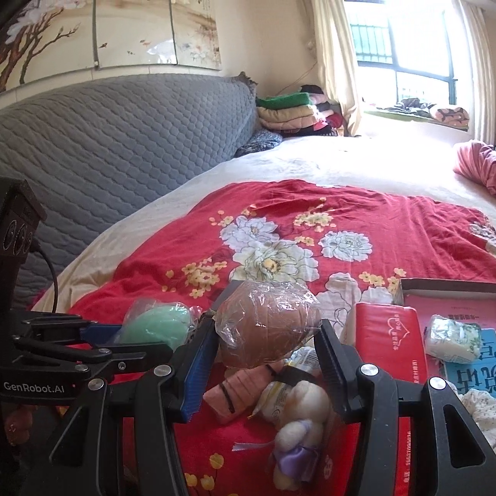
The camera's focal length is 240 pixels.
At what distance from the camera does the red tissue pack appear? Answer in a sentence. Seen from the camera, the red tissue pack lies at a depth of 0.169 m.
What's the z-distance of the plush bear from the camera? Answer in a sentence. The estimated depth of the plush bear from the camera is 0.160 m.
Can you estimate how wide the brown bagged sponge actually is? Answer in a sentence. The brown bagged sponge is approximately 0.048 m in width.
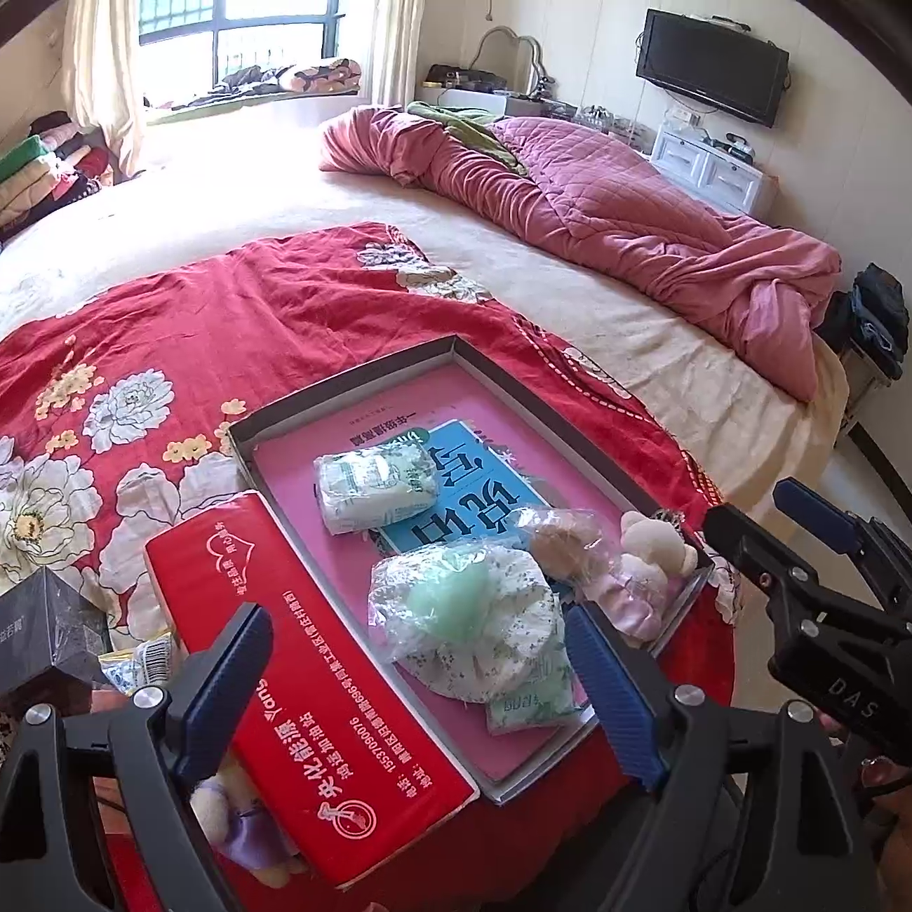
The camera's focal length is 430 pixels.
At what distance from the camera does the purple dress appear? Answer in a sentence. Seen from the camera, the purple dress lies at a depth of 0.138 m.
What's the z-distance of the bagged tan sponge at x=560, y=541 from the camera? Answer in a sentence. The estimated depth of the bagged tan sponge at x=560, y=541 from the camera is 0.254 m.
